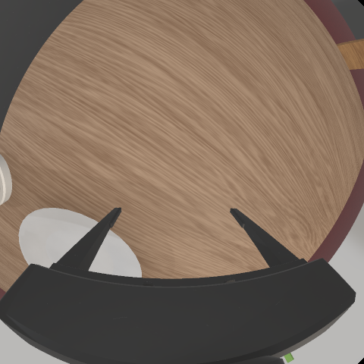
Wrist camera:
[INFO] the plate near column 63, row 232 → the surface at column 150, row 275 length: 6.5 inches
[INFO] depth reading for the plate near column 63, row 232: 7.6 inches
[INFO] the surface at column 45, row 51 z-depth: 4.5 inches
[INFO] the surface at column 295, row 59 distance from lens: 7.4 inches
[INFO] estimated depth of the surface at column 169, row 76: 6.6 inches
